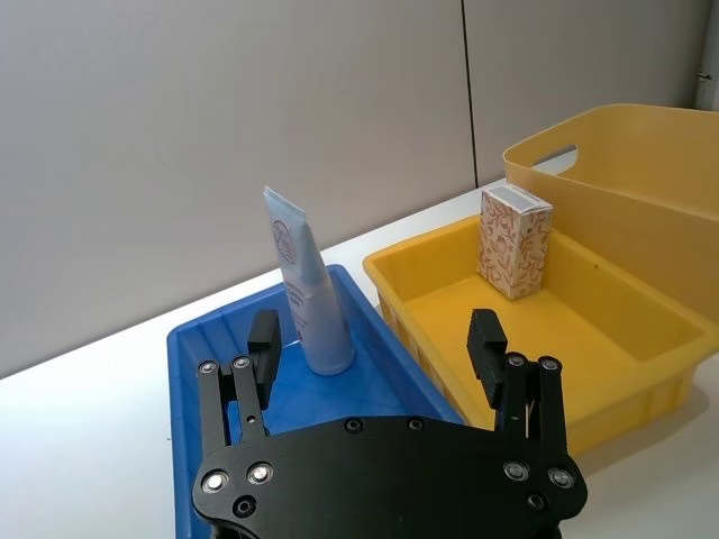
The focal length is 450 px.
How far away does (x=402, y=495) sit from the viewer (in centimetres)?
9.9

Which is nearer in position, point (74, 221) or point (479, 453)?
point (479, 453)

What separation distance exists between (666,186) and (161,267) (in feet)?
2.05

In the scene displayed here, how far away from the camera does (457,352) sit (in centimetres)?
41.0

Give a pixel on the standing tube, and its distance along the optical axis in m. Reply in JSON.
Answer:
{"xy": [306, 298], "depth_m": 0.365}

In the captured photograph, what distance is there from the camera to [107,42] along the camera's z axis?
42.5 cm

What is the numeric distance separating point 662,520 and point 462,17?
0.55m

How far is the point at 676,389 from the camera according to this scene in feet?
1.00

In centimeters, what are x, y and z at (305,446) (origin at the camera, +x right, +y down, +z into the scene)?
(-1.4, 4.3, 11.1)

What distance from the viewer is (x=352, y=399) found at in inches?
15.36

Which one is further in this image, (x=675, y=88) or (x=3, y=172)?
(x=675, y=88)

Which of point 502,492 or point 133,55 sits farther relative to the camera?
point 133,55

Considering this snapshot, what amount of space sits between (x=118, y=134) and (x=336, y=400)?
35.8 cm

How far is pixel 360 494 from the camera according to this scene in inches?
3.94

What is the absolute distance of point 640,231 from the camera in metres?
0.36

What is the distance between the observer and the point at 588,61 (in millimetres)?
658

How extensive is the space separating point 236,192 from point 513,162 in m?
0.33

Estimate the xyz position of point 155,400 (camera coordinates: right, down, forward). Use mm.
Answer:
(-209, 129, 452)
